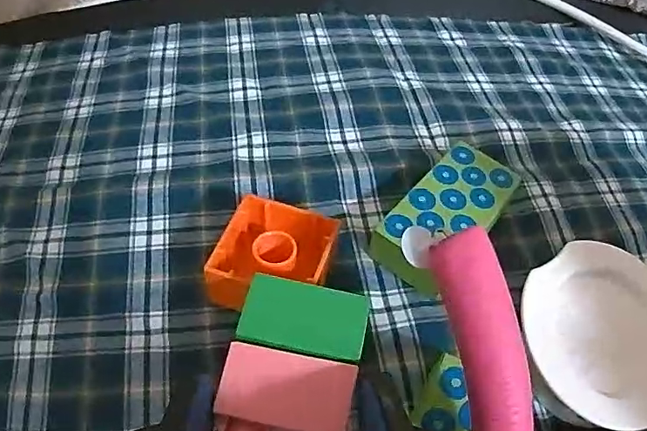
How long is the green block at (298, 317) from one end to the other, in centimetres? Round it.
3
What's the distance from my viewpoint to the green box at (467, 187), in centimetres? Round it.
18
